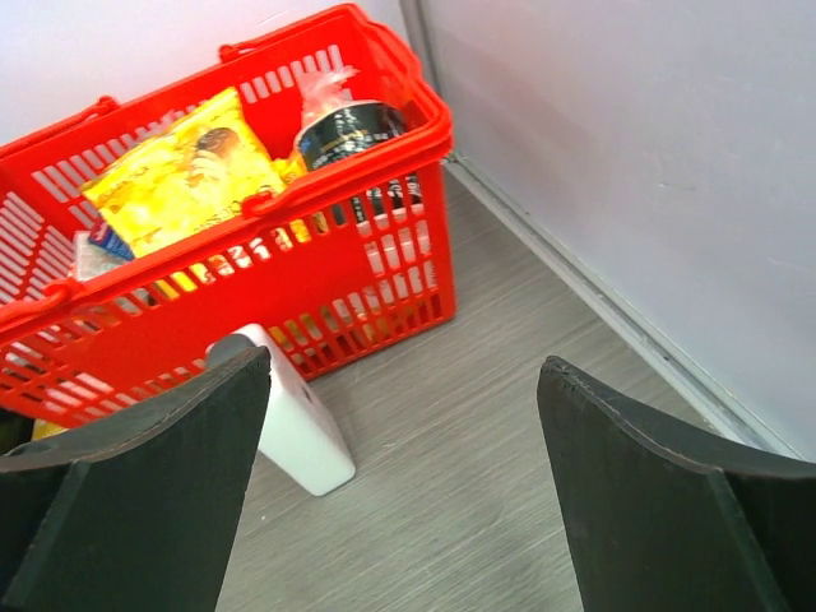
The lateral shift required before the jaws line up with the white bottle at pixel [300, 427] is 8 centimeters left.
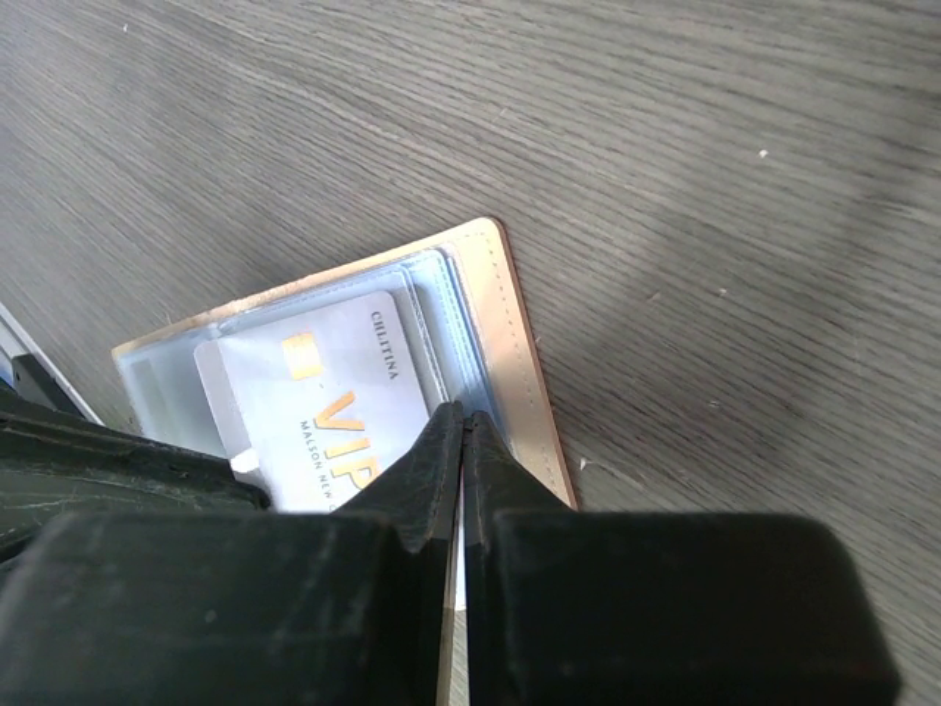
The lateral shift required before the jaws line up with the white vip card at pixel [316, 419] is 4 centimeters left.
